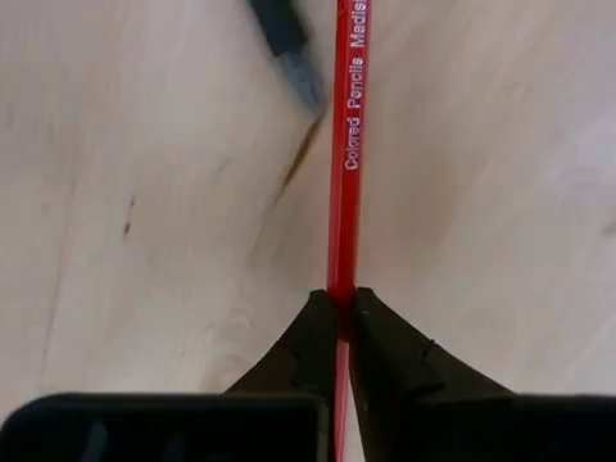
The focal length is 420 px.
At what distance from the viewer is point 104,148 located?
9.9cm

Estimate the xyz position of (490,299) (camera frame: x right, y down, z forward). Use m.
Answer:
(0.052, 0.020, 0.120)

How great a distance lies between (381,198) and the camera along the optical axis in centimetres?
10.8

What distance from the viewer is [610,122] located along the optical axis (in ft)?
0.349

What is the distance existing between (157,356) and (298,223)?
0.056 m

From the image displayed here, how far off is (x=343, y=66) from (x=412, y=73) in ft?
0.061

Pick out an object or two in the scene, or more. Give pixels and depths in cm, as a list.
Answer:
- red pencil (344, 153): 9.5 cm

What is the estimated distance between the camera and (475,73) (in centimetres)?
10.0

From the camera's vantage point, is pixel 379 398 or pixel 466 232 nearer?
pixel 379 398

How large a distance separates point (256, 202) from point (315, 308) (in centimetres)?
3.3

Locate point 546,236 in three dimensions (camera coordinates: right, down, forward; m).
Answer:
(0.065, 0.002, 0.115)

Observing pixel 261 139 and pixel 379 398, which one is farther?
pixel 261 139

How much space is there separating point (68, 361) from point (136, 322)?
0.024 metres

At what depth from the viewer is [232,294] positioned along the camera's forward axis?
113 mm

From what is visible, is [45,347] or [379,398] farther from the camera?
[45,347]

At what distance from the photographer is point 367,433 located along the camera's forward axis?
0.072m

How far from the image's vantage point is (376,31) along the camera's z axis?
0.096 metres

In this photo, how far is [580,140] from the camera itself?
107 millimetres
